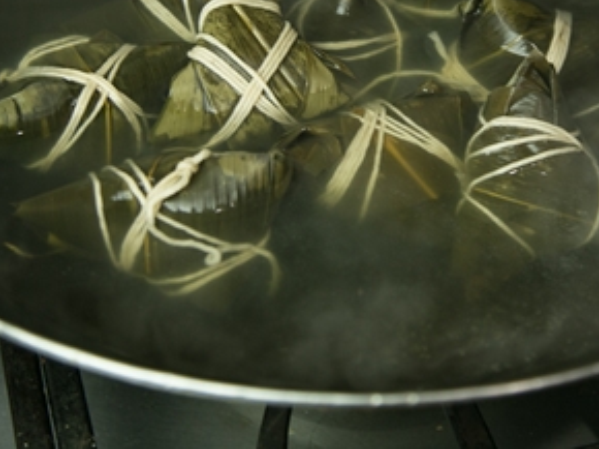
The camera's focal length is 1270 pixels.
The physical length of the bamboo leaf wrapped dumpling at (170, 214) comes to roughly 0.090 m.
